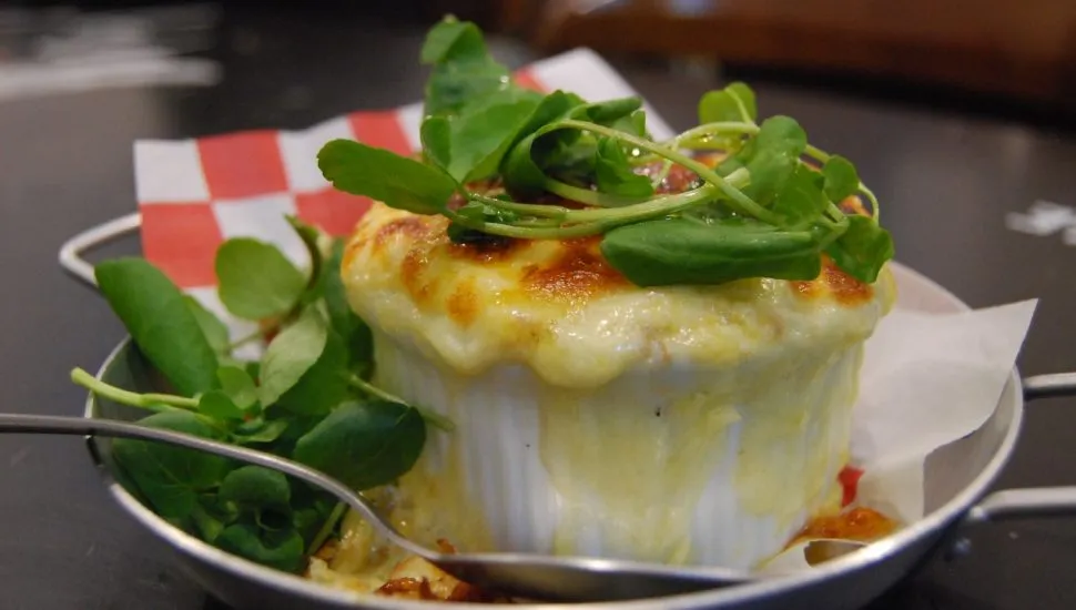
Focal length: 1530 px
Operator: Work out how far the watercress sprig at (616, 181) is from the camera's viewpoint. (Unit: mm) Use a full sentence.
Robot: The watercress sprig at (616, 181) appears at a camera distance of 257 millimetres.
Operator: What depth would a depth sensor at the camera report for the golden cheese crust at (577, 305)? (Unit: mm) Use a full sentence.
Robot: The golden cheese crust at (577, 305) appears at a camera distance of 242 millimetres.
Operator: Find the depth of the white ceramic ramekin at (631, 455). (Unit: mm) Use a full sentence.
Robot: From the viewpoint of this photo, the white ceramic ramekin at (631, 455) is 249 millimetres away.
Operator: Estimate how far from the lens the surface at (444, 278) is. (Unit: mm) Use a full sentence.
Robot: The camera sees the surface at (444, 278) at a depth of 252 millimetres.
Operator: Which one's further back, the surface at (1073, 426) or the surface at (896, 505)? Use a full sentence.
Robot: For the surface at (1073, 426) versus the surface at (896, 505), the deeper object is the surface at (1073, 426).
